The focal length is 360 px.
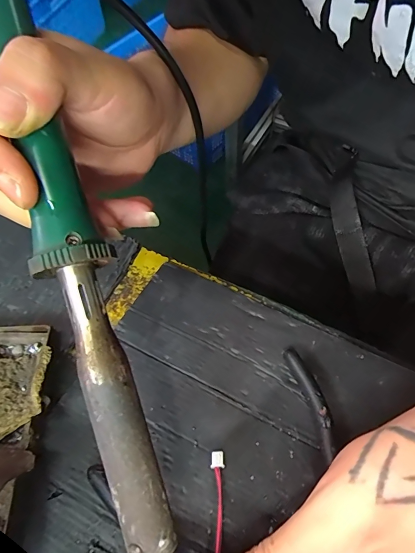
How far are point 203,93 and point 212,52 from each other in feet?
0.145

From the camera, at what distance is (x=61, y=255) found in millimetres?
138

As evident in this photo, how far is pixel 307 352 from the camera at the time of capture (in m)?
0.221

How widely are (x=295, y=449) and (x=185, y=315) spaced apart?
0.104 meters

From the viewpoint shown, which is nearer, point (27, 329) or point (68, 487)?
point (68, 487)

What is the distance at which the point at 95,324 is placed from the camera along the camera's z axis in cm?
14.6

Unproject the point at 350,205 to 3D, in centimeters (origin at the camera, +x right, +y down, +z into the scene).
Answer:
(13.4, -6.6, 32.9)

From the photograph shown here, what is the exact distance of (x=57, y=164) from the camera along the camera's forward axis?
5.91 inches

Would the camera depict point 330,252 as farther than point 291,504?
Yes

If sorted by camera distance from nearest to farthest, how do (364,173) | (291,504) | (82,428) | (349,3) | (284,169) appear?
1. (291,504)
2. (82,428)
3. (349,3)
4. (364,173)
5. (284,169)

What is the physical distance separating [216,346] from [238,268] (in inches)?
5.31

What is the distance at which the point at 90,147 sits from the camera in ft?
0.647

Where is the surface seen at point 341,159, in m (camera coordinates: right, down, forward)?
(0.137, -0.119, 0.363)

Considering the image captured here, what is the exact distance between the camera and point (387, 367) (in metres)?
0.212

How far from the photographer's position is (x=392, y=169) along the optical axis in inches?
12.46

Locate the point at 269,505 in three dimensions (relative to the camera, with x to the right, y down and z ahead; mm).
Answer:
(33, 120, 183)

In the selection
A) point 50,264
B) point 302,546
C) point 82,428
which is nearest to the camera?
point 302,546

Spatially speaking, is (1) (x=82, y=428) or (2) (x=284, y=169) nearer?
(1) (x=82, y=428)

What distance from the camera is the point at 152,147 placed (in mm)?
219

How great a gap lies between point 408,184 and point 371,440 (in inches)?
10.67

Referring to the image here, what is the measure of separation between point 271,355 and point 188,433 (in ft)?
0.222

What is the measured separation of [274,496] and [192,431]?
0.182 ft

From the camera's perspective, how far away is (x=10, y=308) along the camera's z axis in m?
0.251
